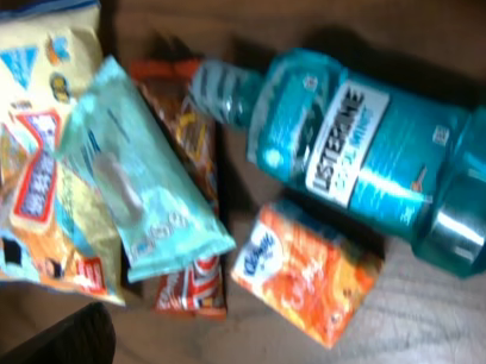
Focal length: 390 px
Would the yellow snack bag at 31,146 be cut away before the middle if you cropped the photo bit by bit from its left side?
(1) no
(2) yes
2
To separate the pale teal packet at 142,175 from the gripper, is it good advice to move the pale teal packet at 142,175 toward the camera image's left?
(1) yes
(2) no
1
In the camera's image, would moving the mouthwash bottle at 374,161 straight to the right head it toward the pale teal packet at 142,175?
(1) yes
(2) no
2
